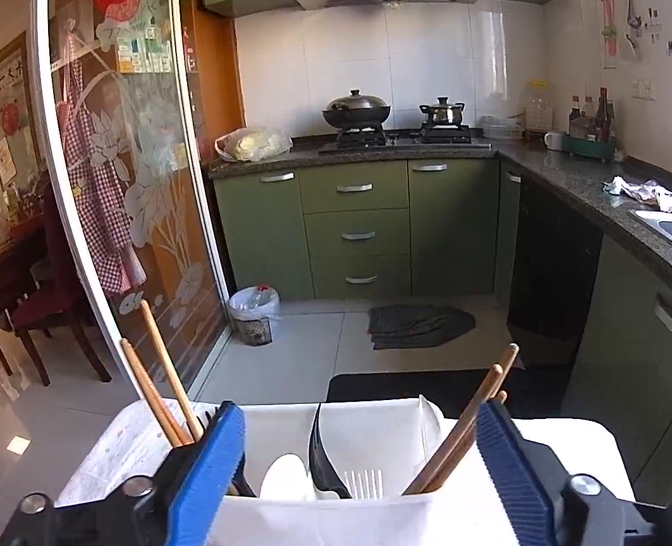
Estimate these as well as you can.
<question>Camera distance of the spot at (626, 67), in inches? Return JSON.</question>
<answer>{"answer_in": 44.4}</answer>
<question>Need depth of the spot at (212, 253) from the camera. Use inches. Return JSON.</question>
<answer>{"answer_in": 70.6}</answer>
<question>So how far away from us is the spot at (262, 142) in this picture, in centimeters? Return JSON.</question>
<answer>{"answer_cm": 172.4}</answer>
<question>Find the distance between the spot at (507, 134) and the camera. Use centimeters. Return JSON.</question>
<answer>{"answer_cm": 188.3}</answer>
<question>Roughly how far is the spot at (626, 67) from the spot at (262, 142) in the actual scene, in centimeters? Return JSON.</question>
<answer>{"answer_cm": 167.4}</answer>
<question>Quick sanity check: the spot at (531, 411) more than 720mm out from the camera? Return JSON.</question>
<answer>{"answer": true}</answer>
